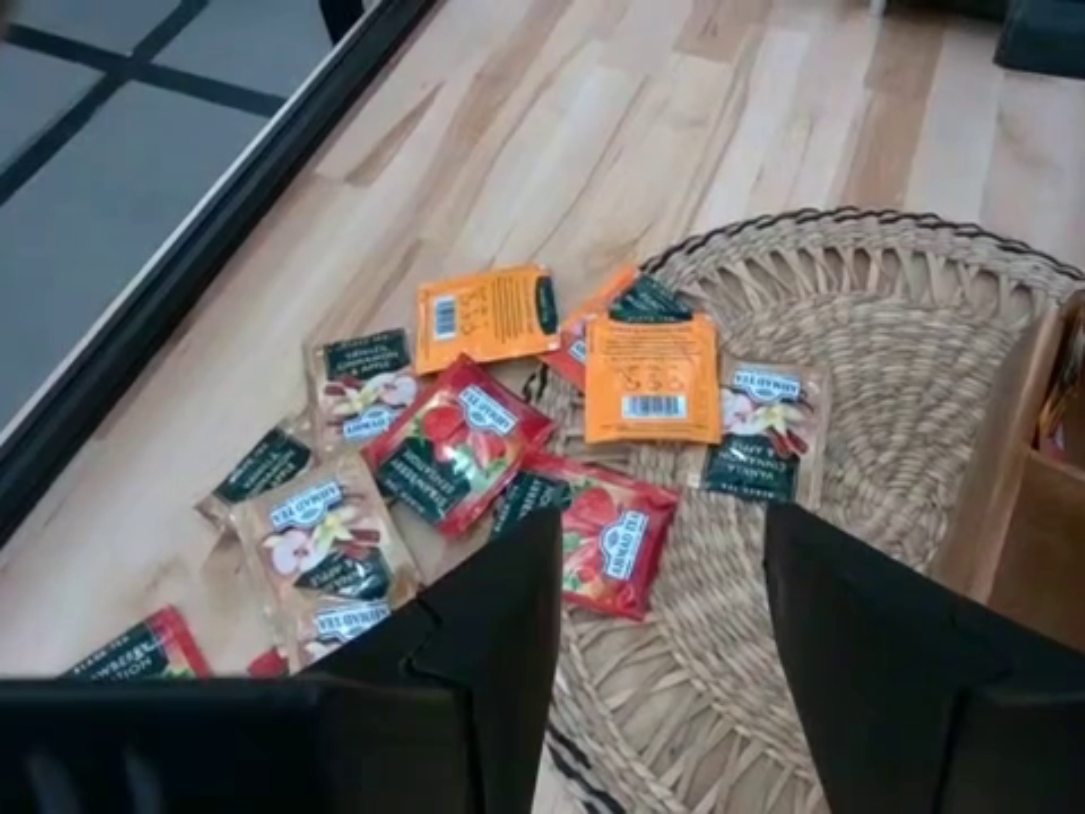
1. How far into the scene is the red strawberry sachet at (448,453), counting from the camera? In centimetres, please. A rough figure will do.
approximately 35 centimeters
2. 10 centimeters: is the red strawberry sachet at (448,453) wider than that?
no
